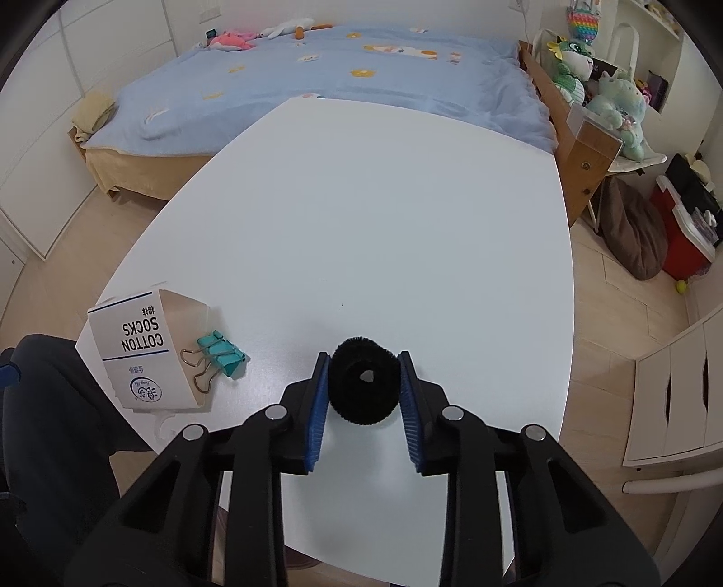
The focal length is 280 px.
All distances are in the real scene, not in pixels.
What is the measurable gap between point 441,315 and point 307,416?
3.73 inches

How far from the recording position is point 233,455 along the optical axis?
2.52 inches

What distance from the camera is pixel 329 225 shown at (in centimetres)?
18.1

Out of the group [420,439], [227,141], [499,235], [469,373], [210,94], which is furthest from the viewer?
[210,94]

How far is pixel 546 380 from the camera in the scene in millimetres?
126

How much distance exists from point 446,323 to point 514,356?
4.4 cm

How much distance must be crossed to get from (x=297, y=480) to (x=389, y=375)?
0.231 feet

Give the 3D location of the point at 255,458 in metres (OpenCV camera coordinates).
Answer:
(-0.027, 0.043, 0.059)

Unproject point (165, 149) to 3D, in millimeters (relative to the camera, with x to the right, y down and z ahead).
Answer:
(-486, -355, 491)

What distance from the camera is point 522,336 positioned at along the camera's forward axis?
5.47 inches

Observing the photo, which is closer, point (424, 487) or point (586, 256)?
point (424, 487)

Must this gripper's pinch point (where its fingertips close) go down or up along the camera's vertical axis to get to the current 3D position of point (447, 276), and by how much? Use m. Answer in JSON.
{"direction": "up", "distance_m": 0.046}

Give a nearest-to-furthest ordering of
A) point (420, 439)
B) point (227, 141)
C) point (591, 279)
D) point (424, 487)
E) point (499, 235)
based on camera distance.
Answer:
point (420, 439) < point (424, 487) < point (499, 235) < point (227, 141) < point (591, 279)

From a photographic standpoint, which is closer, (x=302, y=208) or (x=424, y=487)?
(x=424, y=487)

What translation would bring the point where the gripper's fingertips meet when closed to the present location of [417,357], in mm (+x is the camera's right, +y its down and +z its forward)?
(27, -4, 8)

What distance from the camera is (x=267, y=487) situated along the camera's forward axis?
51mm

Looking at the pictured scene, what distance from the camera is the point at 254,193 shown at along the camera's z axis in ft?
0.666

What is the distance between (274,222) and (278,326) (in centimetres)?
7.9

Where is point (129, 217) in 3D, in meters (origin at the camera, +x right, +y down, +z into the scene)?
(-1.092, -0.354, 0.930)

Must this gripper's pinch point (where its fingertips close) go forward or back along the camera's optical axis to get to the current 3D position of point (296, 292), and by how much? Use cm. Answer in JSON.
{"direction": "forward", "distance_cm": 2.8}

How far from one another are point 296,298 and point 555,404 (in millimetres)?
161

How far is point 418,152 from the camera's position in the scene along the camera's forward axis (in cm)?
22.1

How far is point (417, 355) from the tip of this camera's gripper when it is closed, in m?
0.029

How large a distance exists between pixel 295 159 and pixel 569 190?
1.081 ft

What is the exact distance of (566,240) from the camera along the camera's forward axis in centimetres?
17.3

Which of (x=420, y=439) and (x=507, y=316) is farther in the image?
(x=507, y=316)

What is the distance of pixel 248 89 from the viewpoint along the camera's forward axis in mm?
496
